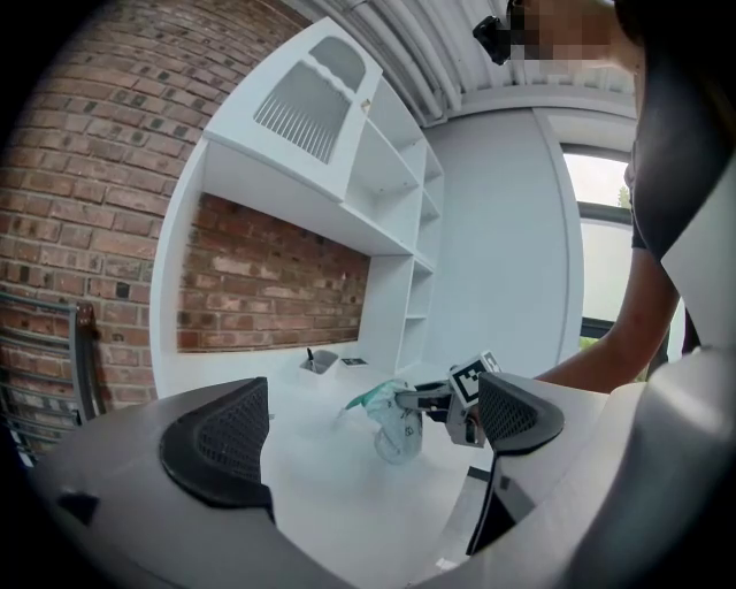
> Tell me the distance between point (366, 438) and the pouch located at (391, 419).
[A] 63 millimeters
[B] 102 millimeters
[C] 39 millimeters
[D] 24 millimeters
B
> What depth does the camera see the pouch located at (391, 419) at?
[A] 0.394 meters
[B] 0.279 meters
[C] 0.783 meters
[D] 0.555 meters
B
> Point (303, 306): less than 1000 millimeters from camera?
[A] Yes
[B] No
A
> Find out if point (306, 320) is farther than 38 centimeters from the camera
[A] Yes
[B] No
A
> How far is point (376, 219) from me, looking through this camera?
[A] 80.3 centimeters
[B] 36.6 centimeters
A
